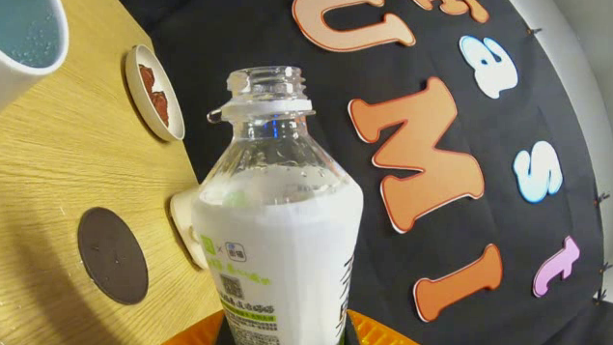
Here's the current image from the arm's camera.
Operator: Report the depth value at the coaster at pixel (x=113, y=255).
A) 0.05 m
B) 0.11 m
C) 0.21 m
Robot: C) 0.21 m
Operator: How far is the bottle at pixel (x=284, y=247) away from the point at (x=336, y=115)?
A) 0.66 m
B) 0.34 m
Robot: A) 0.66 m
Operator: Camera distance of the bottle at pixel (x=284, y=247)?
A) 0.24 m
B) 0.14 m
C) 0.08 m
Robot: C) 0.08 m
Operator: Work out how far the coaster at pixel (x=113, y=255) is from the point at (x=153, y=1).
A) 0.85 m
B) 1.19 m
Robot: A) 0.85 m
Operator: What's the depth of the point at (x=493, y=201) in this frame?
A) 1.33 m
B) 0.75 m
Robot: B) 0.75 m
Operator: From where this photo was taken, how far away is the point at (x=335, y=136)?
A) 0.70 m
B) 1.88 m
C) 1.15 m
D) 0.43 m
Robot: A) 0.70 m
Operator: For this image, determine the depth of the point at (x=336, y=115).
A) 0.71 m
B) 2.57 m
C) 1.09 m
D) 1.67 m
Robot: A) 0.71 m
